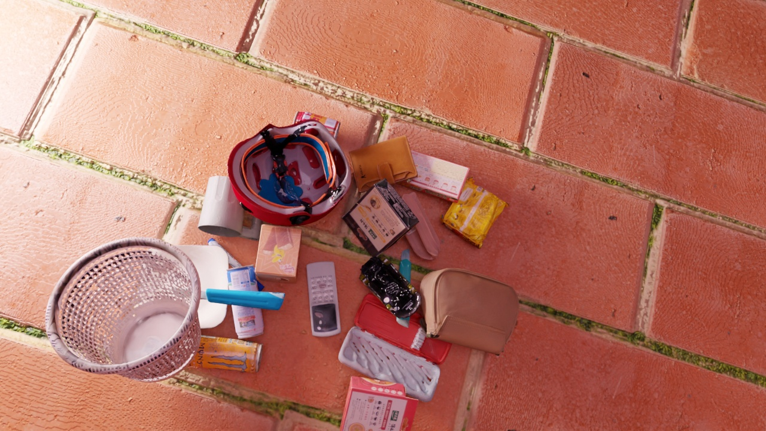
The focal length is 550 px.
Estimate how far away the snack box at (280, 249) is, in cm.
107.2
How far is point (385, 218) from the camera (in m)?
1.092
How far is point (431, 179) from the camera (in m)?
1.158
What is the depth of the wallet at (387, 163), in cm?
116.0
